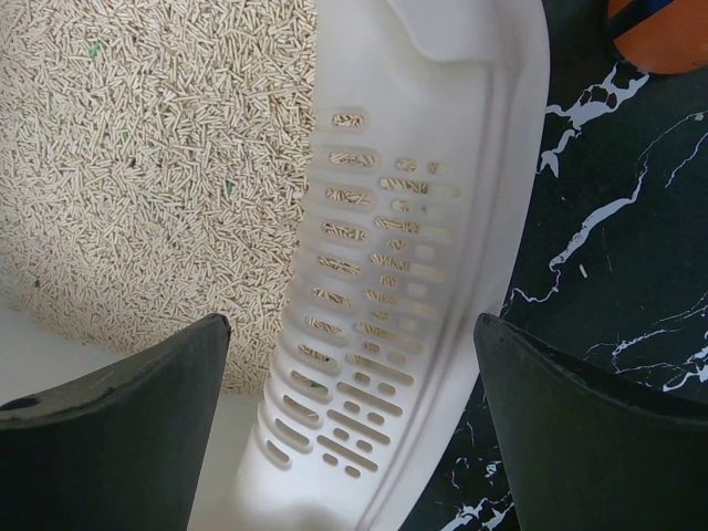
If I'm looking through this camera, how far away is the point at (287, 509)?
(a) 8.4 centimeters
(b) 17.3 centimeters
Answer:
b
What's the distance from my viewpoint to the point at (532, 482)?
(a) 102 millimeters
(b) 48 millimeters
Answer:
a
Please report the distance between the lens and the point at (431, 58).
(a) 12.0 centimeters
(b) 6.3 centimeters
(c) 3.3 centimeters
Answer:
a
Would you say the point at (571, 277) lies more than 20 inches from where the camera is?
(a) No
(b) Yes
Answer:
a
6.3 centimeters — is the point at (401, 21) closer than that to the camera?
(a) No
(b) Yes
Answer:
a
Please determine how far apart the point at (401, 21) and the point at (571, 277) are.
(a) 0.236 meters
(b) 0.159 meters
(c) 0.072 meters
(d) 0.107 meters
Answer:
b
